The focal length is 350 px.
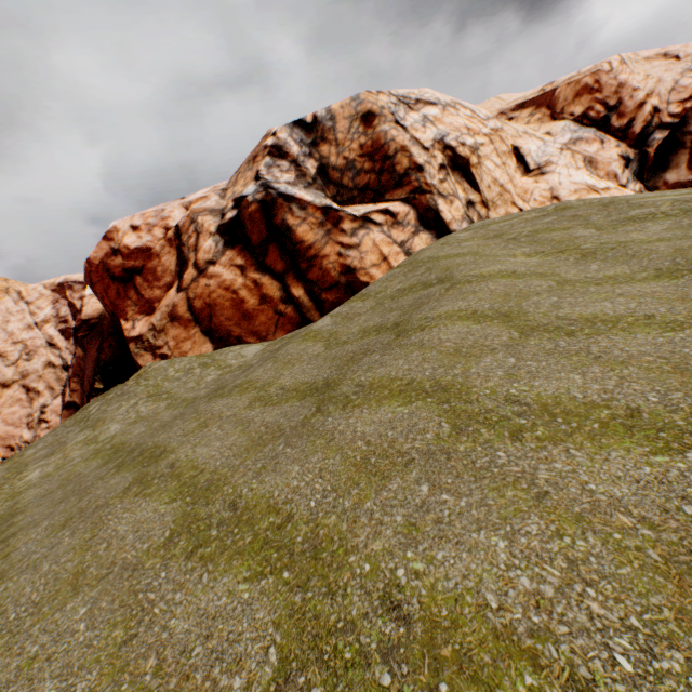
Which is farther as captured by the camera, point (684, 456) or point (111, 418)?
point (111, 418)

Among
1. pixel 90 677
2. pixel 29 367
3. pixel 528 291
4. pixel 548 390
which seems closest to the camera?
pixel 90 677

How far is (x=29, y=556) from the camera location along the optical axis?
6242mm

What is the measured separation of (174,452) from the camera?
7961mm

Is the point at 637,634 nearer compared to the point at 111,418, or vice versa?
the point at 637,634

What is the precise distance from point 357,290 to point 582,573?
58.9ft

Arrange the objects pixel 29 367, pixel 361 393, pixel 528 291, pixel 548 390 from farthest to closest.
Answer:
pixel 29 367 > pixel 528 291 > pixel 361 393 > pixel 548 390

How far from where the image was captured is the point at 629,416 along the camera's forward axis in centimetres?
391

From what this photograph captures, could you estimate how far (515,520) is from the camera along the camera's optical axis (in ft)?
9.96

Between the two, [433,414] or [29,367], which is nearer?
[433,414]

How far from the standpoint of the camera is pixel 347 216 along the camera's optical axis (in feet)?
64.7

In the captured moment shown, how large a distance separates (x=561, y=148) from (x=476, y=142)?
40.4 feet

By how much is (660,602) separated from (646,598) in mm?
70

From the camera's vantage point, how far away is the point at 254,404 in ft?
29.4

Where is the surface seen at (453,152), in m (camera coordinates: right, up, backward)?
(6.86, 12.31, -22.06)

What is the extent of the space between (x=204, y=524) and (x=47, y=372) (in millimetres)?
55631

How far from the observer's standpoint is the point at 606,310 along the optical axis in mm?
6668

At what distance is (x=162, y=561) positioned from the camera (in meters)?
4.41

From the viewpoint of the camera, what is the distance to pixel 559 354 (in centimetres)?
564

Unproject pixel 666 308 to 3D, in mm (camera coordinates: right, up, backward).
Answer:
(5693, 662, -6145)

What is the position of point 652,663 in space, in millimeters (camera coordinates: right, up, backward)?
(1777, -1840, -2006)

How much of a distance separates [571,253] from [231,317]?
17.6 metres

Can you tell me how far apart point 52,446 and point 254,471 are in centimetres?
1806
